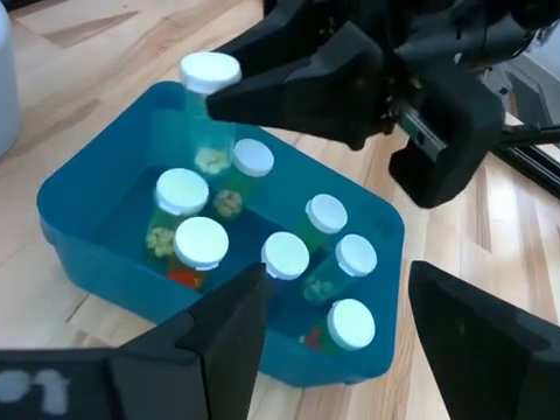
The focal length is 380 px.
The spot at pixel (x=330, y=336) appears at a camera distance of 19.8 centimeters.
The distance from the camera to the spot at pixel (x=116, y=163) is 23.2 centimeters.
Relative to the camera, the spot at pixel (x=431, y=195) sits at a depth of 17.4 centimeters.
Measured from the camera, the closer of the spot at pixel (x=121, y=145) and the spot at pixel (x=217, y=104) is the spot at pixel (x=217, y=104).
